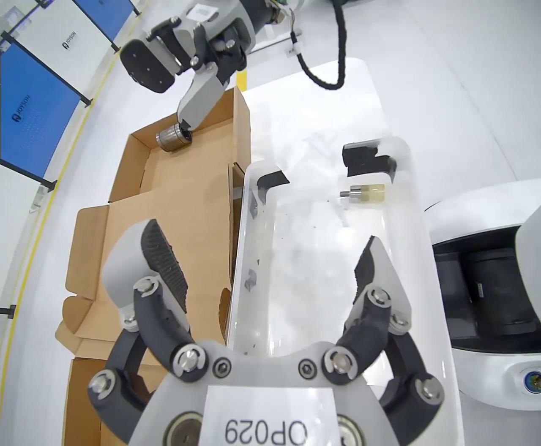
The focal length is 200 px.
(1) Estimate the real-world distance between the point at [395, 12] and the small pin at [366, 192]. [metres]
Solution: Around 2.080 m.
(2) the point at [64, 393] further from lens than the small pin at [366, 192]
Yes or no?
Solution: yes
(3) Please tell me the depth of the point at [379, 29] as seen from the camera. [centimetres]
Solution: Its depth is about 135.3 cm.
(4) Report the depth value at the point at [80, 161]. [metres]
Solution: That's 2.214 m.
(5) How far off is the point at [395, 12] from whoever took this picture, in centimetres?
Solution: Maybe 137.0 cm.
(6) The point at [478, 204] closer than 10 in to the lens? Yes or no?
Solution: no
